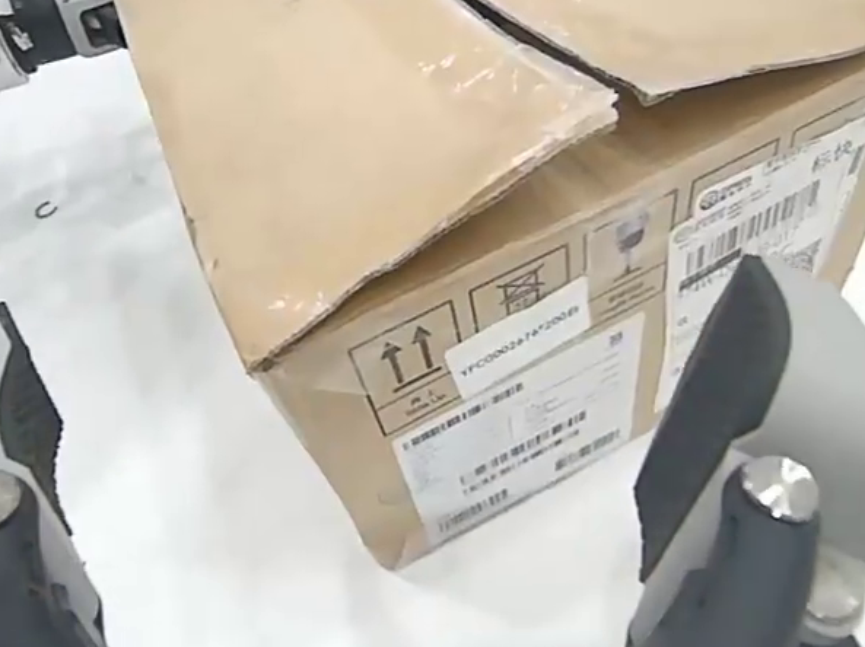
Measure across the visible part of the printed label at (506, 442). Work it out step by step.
True size ≈ 9.9 cm
Edges: (411, 493), (637, 373)
Apparent size = √((637 - 411)² + (493 - 373)²) = 256 px
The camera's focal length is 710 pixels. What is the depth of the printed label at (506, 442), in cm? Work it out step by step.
Depth = focal length · true size / apparent size = 710 · 9.9 / 256 = 27.5 cm
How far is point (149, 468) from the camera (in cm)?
36.5
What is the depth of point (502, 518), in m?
0.312
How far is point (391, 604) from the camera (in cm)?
30.0
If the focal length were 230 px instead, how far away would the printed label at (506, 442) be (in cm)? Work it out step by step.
Depth = focal length · true size / apparent size = 230 · 9.9 / 256 = 8.9 cm
